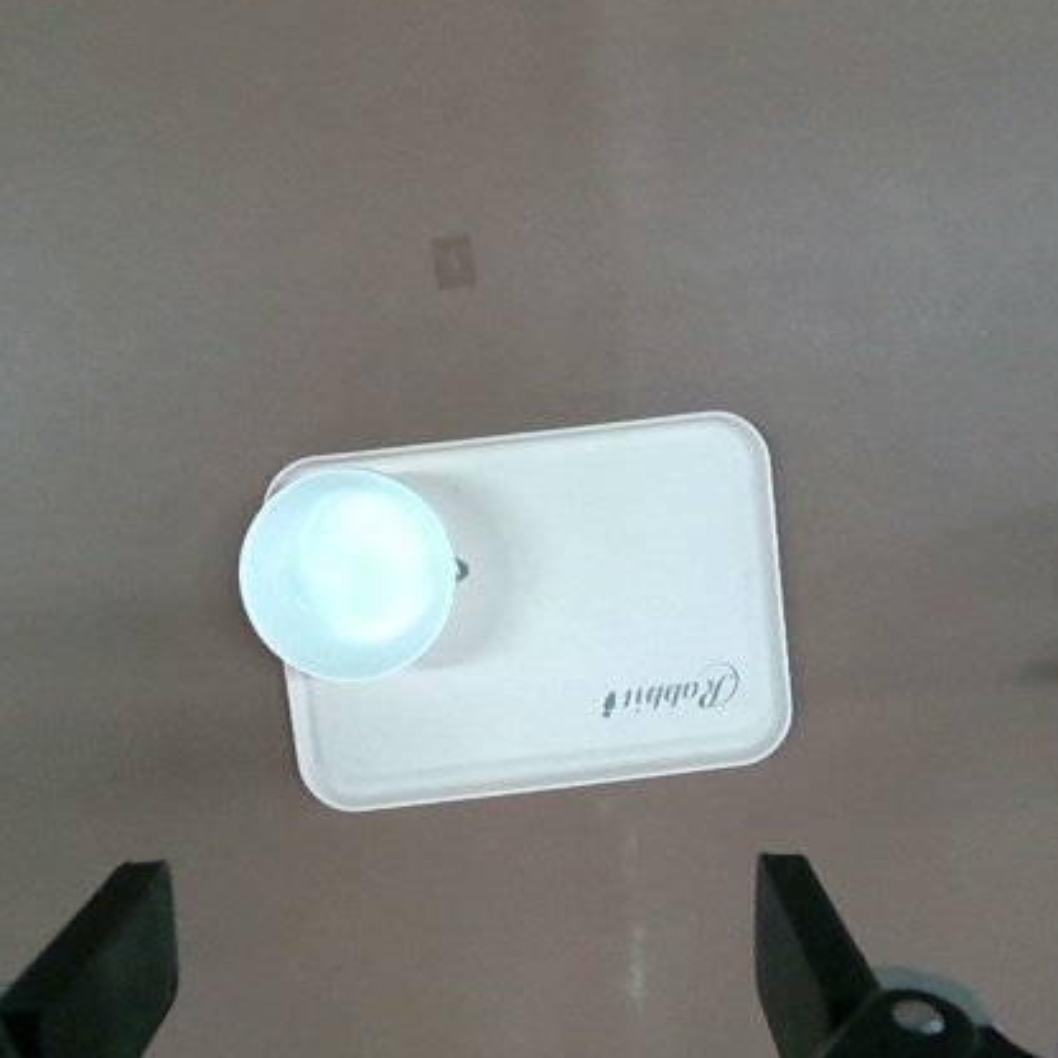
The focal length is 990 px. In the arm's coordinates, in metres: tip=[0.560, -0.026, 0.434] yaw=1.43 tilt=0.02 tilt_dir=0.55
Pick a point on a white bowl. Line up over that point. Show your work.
White bowl: pixel (349, 573)
Spot straight below the gripper: (505, 531)
Gap right in the image ≈ -0.092 m
Gap up in the image ≈ -0.021 m
Image right, in the arm's axes = (cos(yaw), sin(yaw)) = (cos(1.43), sin(1.43)) = (0.140, 0.990)
Image up, in the arm's axes = (-sin(yaw), cos(yaw)) = (-0.990, 0.140)
Move = gap right * image right + gap up * image up = -0.092 * (0.140, 0.990) + (-0.021) * (-0.990, 0.140) = (0.008, -0.094) m
New position = tip + move = (0.560, -0.026) + (0.008, -0.094) = (0.568, -0.120) m
Distance to move = sqrt(0.008^2 + (-0.094)^2) = 0.094 m
Lined up to begin with (within 0.02 m)? 0.094 >= 0.02, so no
